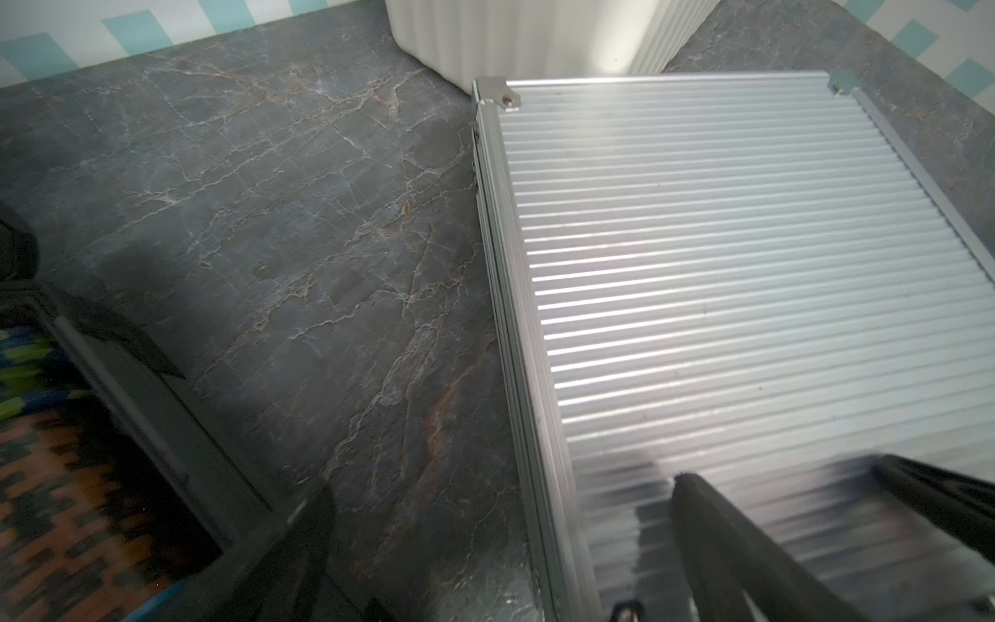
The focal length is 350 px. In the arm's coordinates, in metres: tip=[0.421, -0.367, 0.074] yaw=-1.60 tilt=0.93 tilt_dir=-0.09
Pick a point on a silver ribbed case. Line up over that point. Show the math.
Silver ribbed case: pixel (727, 270)
Spot straight below the gripper: (489, 493)
Gap right in the image ≈ 0.085 m
Gap up in the image ≈ 0.072 m
Image right, in the arm's axes = (cos(yaw), sin(yaw)) = (cos(-1.60), sin(-1.60)) = (-0.029, -1.000)
Image up, in the arm's axes = (-sin(yaw), cos(yaw)) = (1.000, -0.029)
Move = gap right × image right + gap up × image up = 0.085 × (-0.029, -1.000) + 0.072 × (1.000, -0.029) = (0.070, -0.087) m
Target = tip + move = (0.421, -0.367) + (0.070, -0.087) = (0.491, -0.454) m
Length of the move = √(0.070² + (-0.087)²) = 0.112 m
Lined up before moving (within 0.02 m)? 0.112 ≥ 0.02, so no
